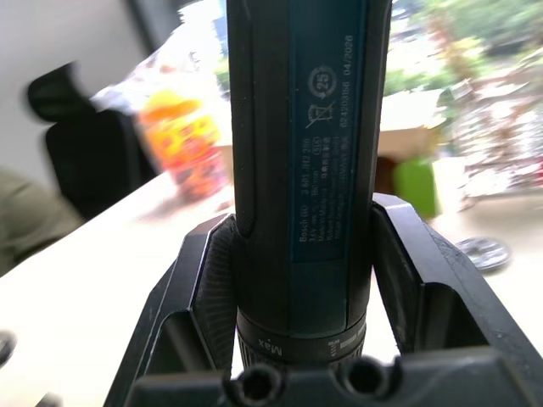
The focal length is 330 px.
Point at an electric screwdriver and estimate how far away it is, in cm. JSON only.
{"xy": [308, 58], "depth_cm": 6.1}
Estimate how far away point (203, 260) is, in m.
0.069
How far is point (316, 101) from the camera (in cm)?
6.3
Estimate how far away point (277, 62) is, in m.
0.062
